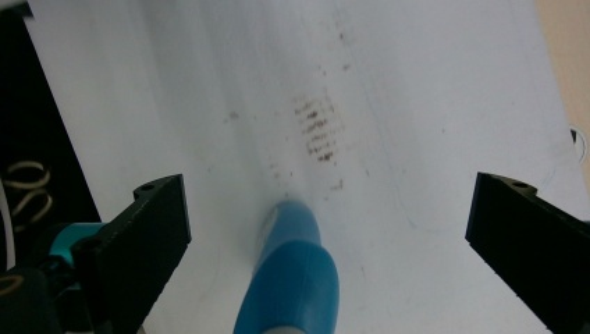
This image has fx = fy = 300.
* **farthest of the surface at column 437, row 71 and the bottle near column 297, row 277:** The surface at column 437, row 71.
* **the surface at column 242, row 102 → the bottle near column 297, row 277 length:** 20.5 centimeters.
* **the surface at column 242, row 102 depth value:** 30.8 centimeters.
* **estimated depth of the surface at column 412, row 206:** 32.2 centimeters.
